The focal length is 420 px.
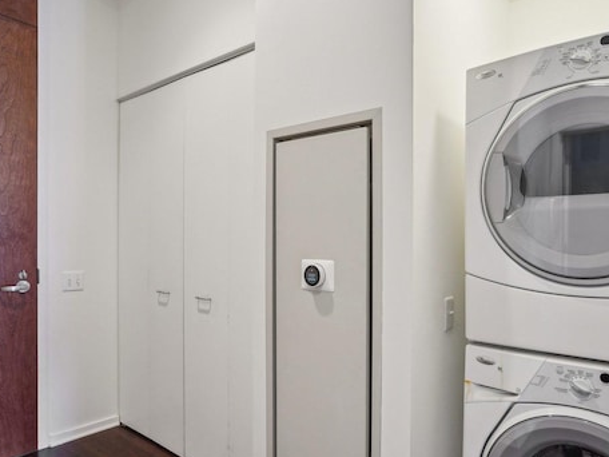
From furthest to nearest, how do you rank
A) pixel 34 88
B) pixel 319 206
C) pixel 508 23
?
pixel 34 88 > pixel 508 23 > pixel 319 206

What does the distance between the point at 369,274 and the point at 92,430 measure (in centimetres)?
240

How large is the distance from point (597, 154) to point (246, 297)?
160cm

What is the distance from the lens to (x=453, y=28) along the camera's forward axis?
5.01ft

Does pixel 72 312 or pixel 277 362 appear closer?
pixel 277 362

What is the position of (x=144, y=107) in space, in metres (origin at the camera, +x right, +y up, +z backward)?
(-0.99, 0.76, -2.76)

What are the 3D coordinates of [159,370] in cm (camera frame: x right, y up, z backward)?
(-86, -86, -259)

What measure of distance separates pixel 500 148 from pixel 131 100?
246 centimetres

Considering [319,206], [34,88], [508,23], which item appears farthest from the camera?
[34,88]

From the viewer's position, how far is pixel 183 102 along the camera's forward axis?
2481 mm

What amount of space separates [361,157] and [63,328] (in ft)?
7.51

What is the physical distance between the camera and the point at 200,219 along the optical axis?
2349 mm

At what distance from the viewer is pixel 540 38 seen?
189 centimetres

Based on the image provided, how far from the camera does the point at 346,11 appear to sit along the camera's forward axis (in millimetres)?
1473

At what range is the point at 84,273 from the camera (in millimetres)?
2816

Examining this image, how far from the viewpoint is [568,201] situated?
1119mm

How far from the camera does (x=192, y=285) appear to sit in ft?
7.86

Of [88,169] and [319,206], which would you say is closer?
[319,206]

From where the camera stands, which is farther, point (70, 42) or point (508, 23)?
point (70, 42)

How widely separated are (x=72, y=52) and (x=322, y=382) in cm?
258

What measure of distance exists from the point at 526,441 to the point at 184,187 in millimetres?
2037

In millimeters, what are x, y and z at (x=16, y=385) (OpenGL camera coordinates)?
(-1616, -891, -2525)

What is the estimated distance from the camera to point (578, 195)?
1.11m
